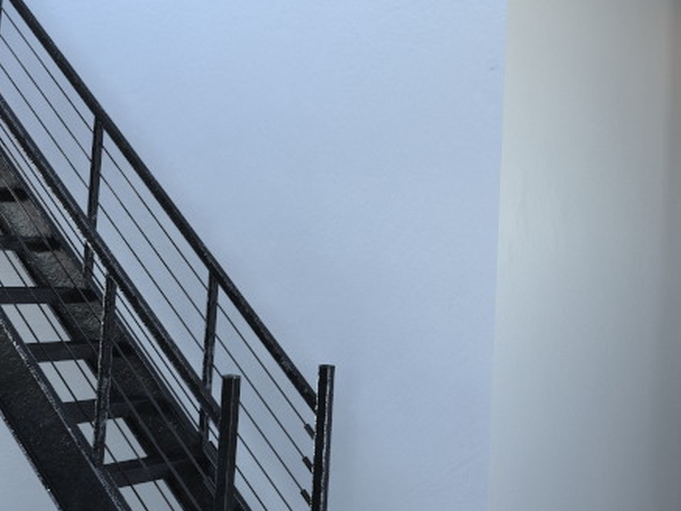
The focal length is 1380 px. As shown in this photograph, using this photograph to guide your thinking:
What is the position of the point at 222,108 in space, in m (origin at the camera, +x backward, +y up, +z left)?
(-5.13, 0.55, 0.44)

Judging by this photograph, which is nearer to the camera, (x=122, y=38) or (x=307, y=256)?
(x=307, y=256)

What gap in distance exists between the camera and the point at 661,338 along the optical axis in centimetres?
631

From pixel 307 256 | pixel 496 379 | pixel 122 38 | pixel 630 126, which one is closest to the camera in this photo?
pixel 496 379

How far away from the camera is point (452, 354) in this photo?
467 centimetres

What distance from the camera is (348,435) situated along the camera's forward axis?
15.9 feet

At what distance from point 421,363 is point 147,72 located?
5.19 ft

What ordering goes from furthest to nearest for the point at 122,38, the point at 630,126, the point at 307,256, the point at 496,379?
the point at 630,126 > the point at 122,38 > the point at 307,256 > the point at 496,379

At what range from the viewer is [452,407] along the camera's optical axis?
466cm

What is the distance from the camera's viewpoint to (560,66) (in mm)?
5044

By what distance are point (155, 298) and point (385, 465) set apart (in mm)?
1110

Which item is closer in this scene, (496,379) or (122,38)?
(496,379)

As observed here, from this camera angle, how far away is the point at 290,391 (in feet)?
16.3

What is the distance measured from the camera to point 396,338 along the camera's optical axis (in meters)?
4.77

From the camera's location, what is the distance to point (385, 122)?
480cm

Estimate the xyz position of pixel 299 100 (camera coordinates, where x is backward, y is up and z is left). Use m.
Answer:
(-4.97, 0.56, 0.15)

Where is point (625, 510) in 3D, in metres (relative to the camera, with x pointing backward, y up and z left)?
(-5.90, -1.04, -1.18)

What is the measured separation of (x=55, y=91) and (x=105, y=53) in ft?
0.92

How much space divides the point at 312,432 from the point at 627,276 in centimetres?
186

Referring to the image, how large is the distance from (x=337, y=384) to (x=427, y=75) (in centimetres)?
111

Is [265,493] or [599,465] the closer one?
[265,493]

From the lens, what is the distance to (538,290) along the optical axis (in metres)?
4.93

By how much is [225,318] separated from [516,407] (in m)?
1.10
